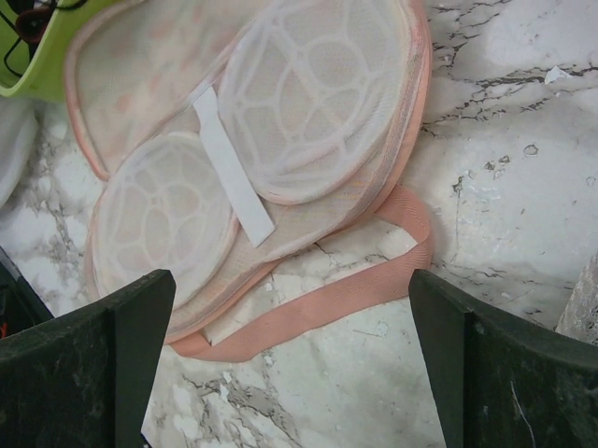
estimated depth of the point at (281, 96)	283 mm.
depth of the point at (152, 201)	340 mm.
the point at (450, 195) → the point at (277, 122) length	132 mm.
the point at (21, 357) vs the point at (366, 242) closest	The point at (21, 357).
